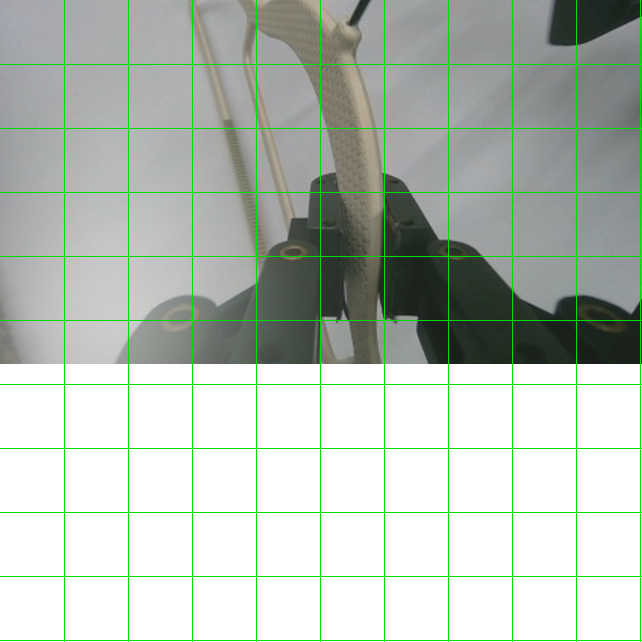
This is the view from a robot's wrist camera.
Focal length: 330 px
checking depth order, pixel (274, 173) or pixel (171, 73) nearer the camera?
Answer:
pixel (274, 173)
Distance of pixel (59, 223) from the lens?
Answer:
about 18.9 cm
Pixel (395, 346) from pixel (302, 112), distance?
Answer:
about 14.9 cm
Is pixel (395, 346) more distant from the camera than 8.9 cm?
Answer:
yes
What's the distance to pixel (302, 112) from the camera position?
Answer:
about 22.1 cm
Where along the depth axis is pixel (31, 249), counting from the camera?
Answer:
about 18.2 cm
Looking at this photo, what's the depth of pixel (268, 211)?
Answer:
about 19.1 cm
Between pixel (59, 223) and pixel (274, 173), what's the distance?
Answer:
about 12.7 cm
